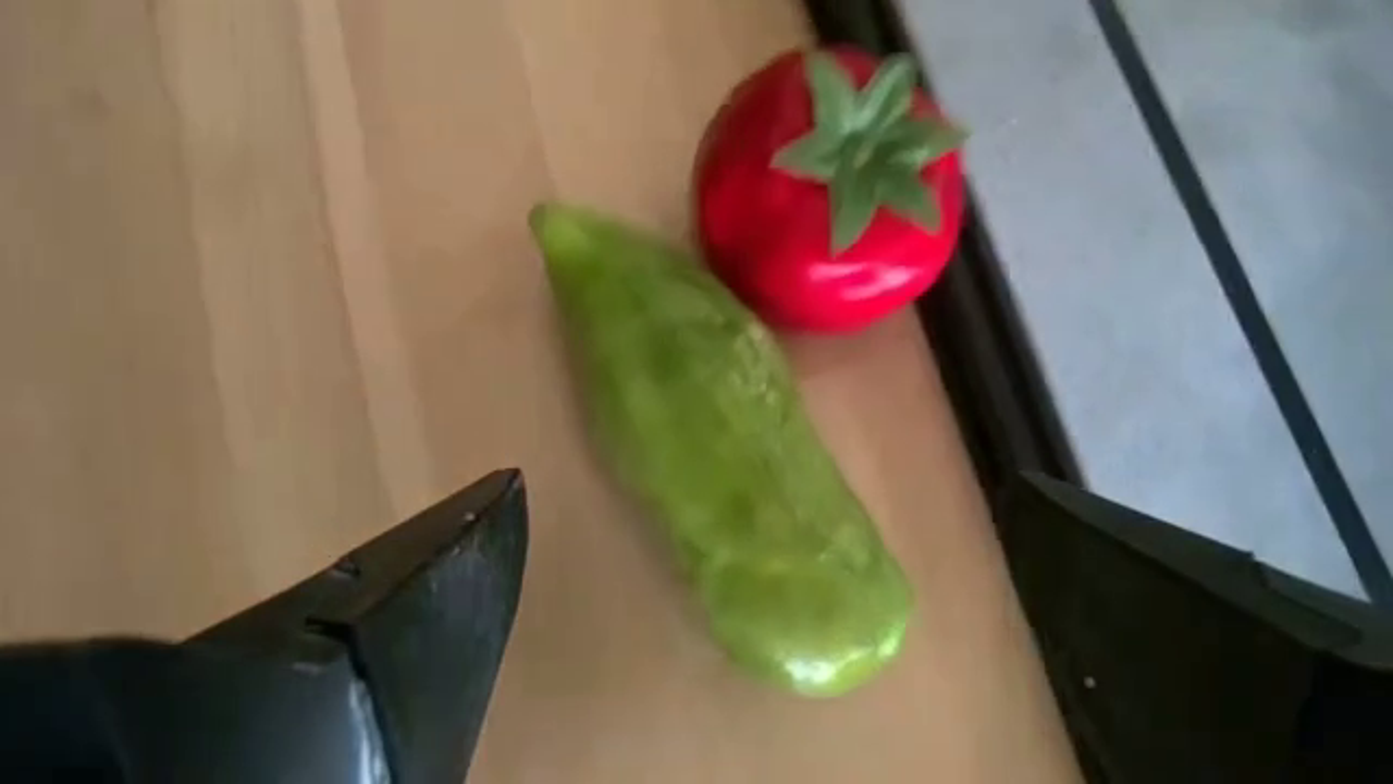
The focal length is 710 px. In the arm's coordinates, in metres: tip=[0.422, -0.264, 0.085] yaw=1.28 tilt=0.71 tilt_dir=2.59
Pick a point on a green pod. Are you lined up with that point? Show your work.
Green pod: pixel (704, 432)
Going straight down, the gripper lands at: (696, 544)
Error right in the image: about 0.000 m
Error up in the image: about 0.023 m
Image right, in the arm's axes = (cos(yaw), sin(yaw)) = (cos(1.28), sin(1.28)) = (0.287, 0.958)
Image up, in the arm's axes = (-sin(yaw), cos(yaw)) = (-0.958, 0.287)
Move = error right * image right + error up * image up = 0.000 * (0.287, 0.958) + 0.023 * (-0.958, 0.287) = (-0.022, 0.007) m
New position = tip + move = (0.422, -0.264) + (-0.022, 0.007) = (0.400, -0.257) m
Length of the move = sqrt((-0.022)^2 + 0.007^2) = 0.023 m
Lined up (within 0.02 m)? 0.023 >= 0.02, so no
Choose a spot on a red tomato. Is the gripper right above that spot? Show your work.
Red tomato: pixel (819, 290)
Going straight down, the gripper lands at: (696, 544)
Error right in the image: about 0.027 m
Error up in the image: about 0.057 m
Image right, in the arm's axes = (cos(yaw), sin(yaw)) = (cos(1.28), sin(1.28)) = (0.287, 0.958)
Image up, in the arm's axes = (-sin(yaw), cos(yaw)) = (-0.958, 0.287)
Move = error right * image right + error up * image up = 0.027 * (0.287, 0.958) + 0.057 * (-0.958, 0.287) = (-0.047, 0.042) m
New position = tip + move = (0.422, -0.264) + (-0.047, 0.042) = (0.375, -0.222) m
Length of the move = sqrt((-0.047)^2 + 0.042^2) = 0.063 m
Lined up (within 0.02 m)? 0.063 >= 0.02, so no
